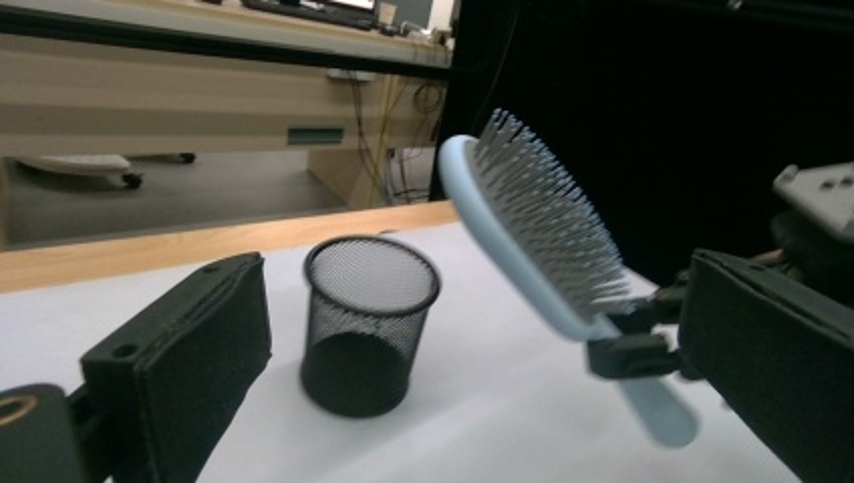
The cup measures 72mm across.
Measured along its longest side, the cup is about 127mm.
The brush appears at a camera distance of 203mm.
